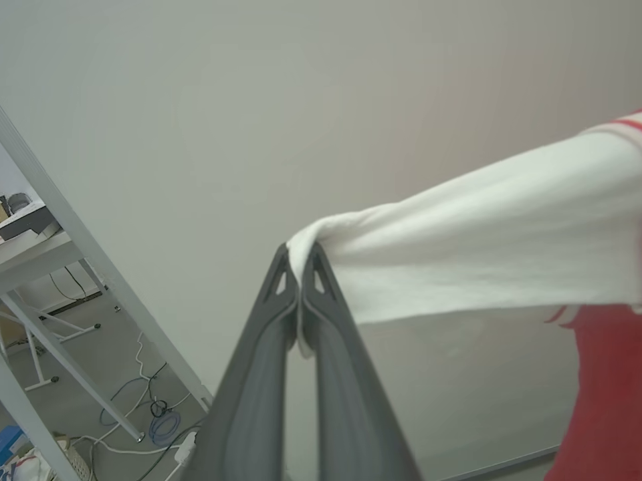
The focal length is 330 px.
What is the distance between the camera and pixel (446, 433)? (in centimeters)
49.9 cm.

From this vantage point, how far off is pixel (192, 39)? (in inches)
10.2 in.

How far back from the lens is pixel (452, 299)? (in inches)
4.9 in.

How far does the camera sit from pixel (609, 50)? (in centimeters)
29.4 cm.

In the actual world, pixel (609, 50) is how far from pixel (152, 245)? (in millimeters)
476 mm.

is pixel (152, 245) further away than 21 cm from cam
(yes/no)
Yes.

